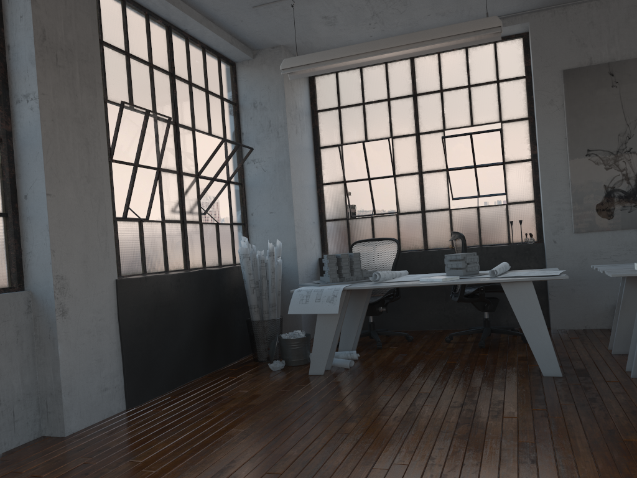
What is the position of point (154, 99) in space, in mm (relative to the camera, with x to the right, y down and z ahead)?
(-1416, -1334, 4763)

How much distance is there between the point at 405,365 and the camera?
4.55 m

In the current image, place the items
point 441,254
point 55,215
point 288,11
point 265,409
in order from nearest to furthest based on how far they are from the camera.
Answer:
1. point 55,215
2. point 265,409
3. point 288,11
4. point 441,254

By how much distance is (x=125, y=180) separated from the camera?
4426mm

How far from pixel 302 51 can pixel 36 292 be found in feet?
13.6

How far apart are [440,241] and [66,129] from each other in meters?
4.20

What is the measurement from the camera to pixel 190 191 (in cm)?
522

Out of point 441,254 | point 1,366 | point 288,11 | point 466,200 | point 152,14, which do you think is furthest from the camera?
point 466,200

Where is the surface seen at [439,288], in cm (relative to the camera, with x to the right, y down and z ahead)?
(136, 38, 621)

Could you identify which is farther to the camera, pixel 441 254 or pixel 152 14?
pixel 441 254

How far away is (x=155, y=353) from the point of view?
4.13m

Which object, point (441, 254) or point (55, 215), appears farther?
point (441, 254)

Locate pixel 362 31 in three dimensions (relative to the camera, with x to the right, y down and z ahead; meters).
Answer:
(0.46, -2.35, 5.81)

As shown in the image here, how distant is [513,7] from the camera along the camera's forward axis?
550cm

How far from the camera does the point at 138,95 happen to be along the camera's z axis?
4.58 metres

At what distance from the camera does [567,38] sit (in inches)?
218

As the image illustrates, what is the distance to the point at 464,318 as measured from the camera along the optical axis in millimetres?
6128

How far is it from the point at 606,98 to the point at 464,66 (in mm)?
1523

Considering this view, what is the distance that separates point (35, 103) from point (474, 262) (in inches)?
134

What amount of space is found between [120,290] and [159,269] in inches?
34.6

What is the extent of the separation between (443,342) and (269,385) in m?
2.04

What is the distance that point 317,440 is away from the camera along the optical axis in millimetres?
2903

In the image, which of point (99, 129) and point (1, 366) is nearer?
point (1, 366)
